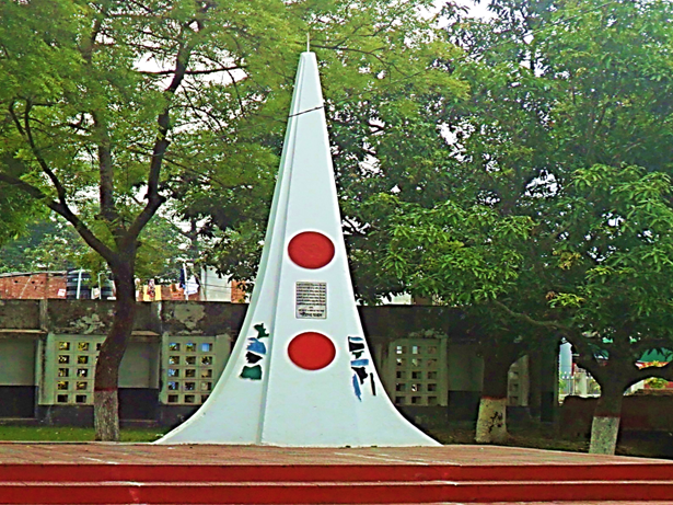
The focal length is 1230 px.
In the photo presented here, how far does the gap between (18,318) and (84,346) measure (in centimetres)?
122

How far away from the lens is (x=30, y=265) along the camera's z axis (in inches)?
1657

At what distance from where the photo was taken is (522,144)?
18.4m

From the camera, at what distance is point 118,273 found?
679 inches

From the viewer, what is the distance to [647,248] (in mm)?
16029

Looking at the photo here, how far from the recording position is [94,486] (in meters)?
8.34

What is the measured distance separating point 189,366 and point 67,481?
1232 cm

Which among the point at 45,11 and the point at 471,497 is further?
the point at 45,11

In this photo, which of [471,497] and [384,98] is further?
[384,98]

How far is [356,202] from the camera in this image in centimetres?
1931

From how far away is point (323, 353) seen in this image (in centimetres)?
1291

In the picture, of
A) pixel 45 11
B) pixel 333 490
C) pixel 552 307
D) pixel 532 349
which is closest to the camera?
pixel 333 490

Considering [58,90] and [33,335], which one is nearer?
[58,90]

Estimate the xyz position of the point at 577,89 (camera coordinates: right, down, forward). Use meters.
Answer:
(3.41, -2.32, 17.78)

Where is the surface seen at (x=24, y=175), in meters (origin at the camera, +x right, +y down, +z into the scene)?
(-4.51, -1.11, 17.59)

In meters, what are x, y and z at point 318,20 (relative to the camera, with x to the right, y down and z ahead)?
(-0.24, -3.20, 17.00)

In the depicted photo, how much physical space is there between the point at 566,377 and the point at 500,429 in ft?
66.2

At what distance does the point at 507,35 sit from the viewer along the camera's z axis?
20.0 metres

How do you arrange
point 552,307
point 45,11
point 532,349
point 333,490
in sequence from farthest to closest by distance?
point 532,349
point 552,307
point 45,11
point 333,490

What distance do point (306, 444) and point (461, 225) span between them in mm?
5310

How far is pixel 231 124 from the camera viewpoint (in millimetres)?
16802

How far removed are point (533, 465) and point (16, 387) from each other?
12.9 metres

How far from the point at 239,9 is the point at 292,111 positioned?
2.22 metres
